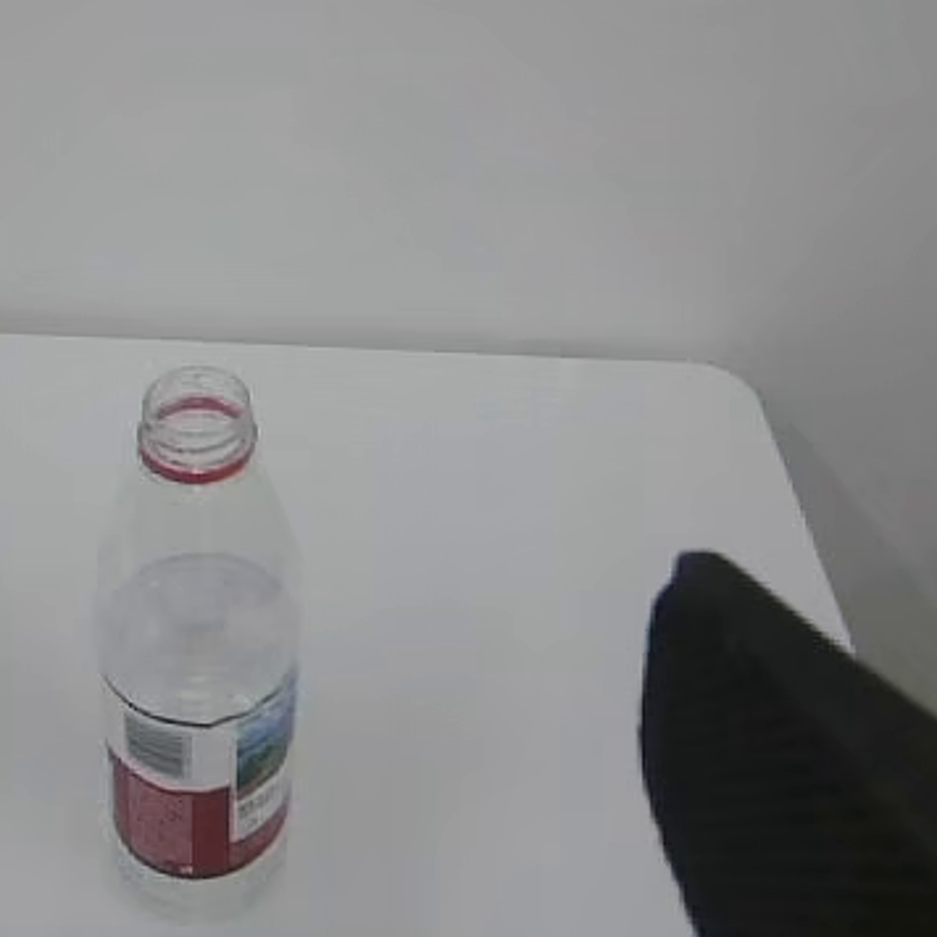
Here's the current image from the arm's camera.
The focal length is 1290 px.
The real-world width of the bottle is close to 2 inches.
